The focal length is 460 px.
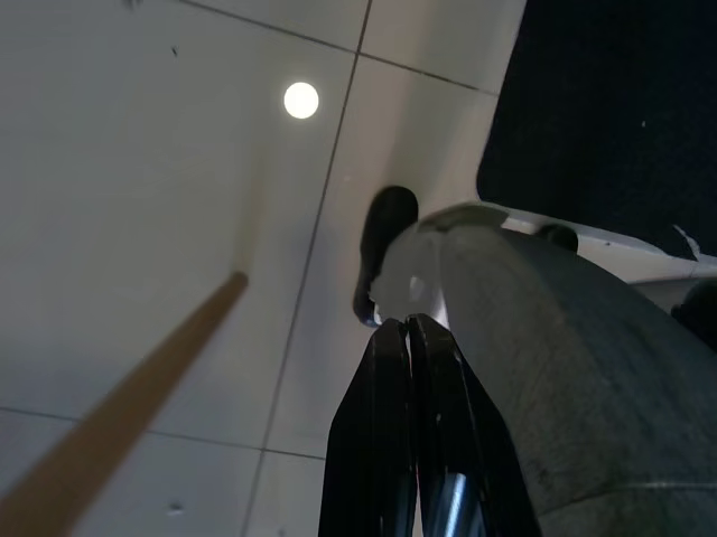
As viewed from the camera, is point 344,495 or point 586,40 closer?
point 344,495

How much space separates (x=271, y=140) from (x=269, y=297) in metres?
0.208

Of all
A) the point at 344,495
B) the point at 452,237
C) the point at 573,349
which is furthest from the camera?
the point at 452,237

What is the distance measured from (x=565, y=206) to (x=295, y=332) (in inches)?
16.03

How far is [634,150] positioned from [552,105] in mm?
128

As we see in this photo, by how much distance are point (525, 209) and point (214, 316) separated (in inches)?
16.47

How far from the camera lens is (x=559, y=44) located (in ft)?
1.904

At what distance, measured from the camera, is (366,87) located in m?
0.581

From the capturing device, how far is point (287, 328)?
63.1 cm

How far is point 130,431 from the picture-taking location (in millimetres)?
266

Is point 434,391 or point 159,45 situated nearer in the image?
point 434,391

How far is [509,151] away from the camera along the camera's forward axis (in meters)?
0.600

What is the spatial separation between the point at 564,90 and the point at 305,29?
34.1cm

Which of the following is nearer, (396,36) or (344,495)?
(344,495)

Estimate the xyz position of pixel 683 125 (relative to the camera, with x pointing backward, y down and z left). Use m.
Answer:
(-0.606, -0.185, -0.421)

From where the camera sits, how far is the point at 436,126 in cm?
59.3

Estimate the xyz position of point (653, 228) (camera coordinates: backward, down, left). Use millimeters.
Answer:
(-626, -48, -394)

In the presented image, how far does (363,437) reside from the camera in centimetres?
7.1

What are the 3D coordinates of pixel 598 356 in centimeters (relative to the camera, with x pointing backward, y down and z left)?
(-11.5, 2.4, -5.9)

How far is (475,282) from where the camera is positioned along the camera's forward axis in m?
0.184

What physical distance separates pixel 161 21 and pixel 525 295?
586 mm

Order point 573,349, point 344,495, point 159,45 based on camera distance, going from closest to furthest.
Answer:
point 344,495
point 573,349
point 159,45

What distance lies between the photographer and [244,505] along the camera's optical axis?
2.286 feet
